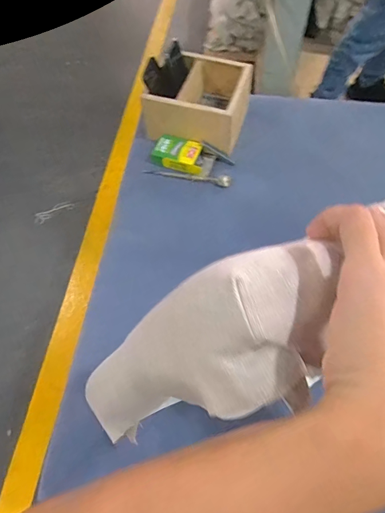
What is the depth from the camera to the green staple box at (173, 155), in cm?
91.9
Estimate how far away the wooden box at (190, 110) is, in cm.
93.2
